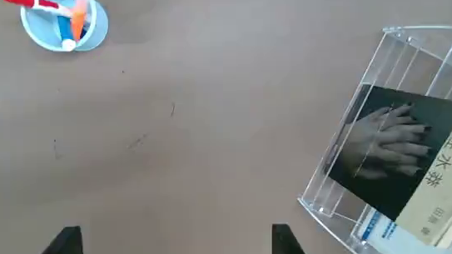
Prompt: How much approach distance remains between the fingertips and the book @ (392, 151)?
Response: 27.7 centimetres

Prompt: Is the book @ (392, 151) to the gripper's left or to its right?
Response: right

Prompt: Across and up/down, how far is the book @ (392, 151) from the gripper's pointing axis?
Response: 27.1 centimetres to the right, 2.8 centimetres down

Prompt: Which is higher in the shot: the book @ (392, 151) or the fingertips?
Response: the book @ (392, 151)

